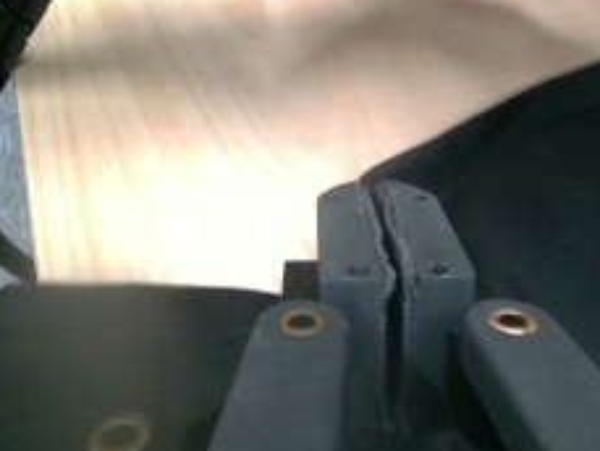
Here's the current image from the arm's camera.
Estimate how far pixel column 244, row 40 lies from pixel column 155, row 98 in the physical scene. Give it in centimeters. ~3.2 centimeters
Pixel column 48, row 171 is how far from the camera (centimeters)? ~15.1 centimeters
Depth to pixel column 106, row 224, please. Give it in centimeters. ~14.3 centimeters
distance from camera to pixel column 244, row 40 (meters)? ~0.169 meters
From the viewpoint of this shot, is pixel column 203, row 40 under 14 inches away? yes
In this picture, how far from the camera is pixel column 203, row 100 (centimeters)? ~15.9 centimeters
